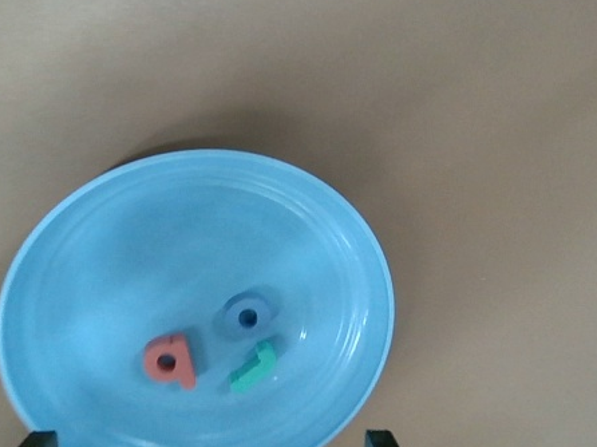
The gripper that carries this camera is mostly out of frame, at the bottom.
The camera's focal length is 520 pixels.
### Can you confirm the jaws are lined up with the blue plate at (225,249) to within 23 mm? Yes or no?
No

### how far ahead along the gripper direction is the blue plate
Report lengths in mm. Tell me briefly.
Roughly 103 mm.

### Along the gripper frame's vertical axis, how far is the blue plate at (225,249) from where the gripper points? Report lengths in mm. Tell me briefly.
Move the gripper 51 mm up.

